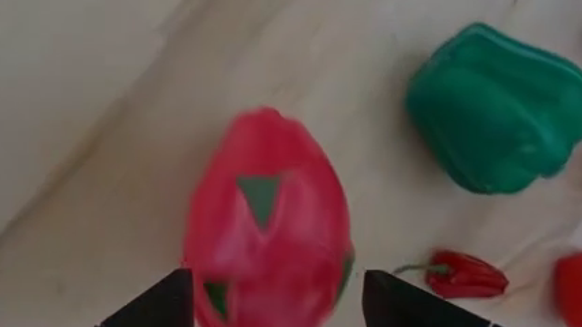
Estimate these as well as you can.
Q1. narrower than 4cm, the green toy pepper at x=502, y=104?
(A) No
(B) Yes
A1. A

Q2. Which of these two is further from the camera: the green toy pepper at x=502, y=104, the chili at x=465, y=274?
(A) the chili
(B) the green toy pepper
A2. A

